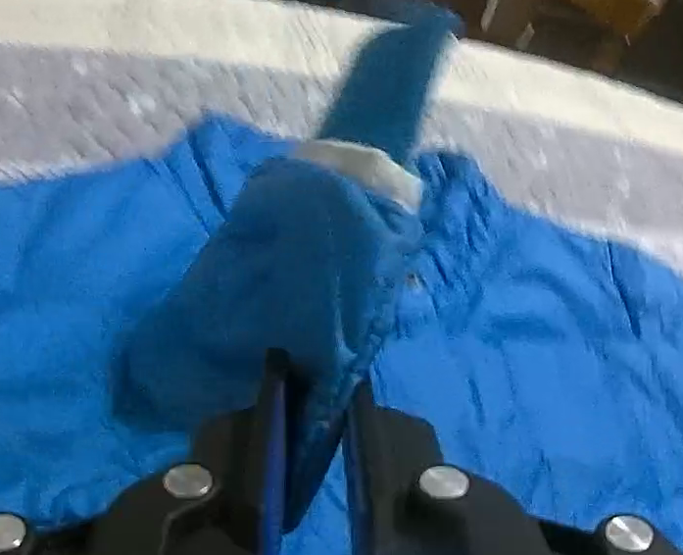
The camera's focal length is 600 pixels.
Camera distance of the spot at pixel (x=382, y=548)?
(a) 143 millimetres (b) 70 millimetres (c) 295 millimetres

(b) 70 millimetres

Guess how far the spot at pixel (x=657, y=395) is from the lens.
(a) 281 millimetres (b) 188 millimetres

(a) 281 millimetres

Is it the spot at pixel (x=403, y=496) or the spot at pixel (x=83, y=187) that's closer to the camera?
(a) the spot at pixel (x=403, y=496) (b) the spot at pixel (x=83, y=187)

(a) the spot at pixel (x=403, y=496)

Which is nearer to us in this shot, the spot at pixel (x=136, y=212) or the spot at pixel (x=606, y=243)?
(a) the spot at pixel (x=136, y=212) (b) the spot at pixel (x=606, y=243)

(a) the spot at pixel (x=136, y=212)

